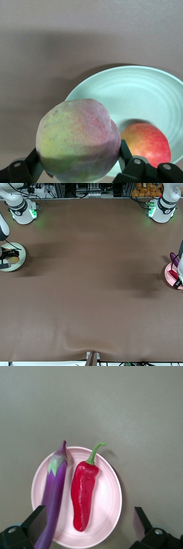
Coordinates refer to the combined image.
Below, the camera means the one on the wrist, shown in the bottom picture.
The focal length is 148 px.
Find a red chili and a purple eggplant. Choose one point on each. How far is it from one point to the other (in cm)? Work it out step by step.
Red chili: pixel (83, 496), depth ≈ 27.1 cm
Purple eggplant: pixel (54, 488), depth ≈ 27.6 cm
Difference in the image plane ≈ 5.6 cm
Depth difference = 27.6 − 27.1 = 0.5 cm
Distance = √(difference in the image plane² + depth difference²) = √(5.6² + 0.5²) = 5.6 cm
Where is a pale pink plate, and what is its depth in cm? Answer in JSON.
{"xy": [108, 496], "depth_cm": 28.8}
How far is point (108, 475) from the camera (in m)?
0.285
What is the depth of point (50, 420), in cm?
34.8
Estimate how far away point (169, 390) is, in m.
0.270
